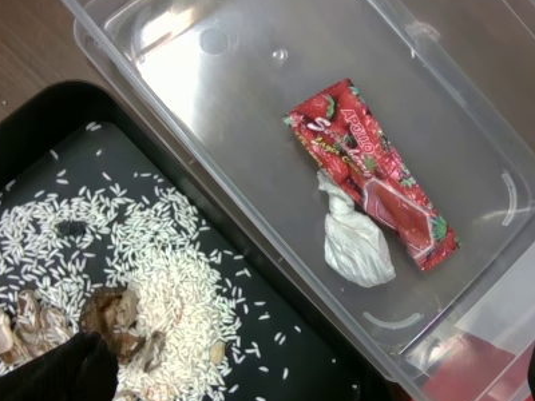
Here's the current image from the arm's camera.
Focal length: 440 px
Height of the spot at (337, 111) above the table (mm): 20
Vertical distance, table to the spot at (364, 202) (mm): 26
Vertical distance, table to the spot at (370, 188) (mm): 25
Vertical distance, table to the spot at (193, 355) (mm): 0
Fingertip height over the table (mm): 188
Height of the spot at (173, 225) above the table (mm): 0
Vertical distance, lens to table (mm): 286
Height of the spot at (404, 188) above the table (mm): 23
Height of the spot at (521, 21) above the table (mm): 86
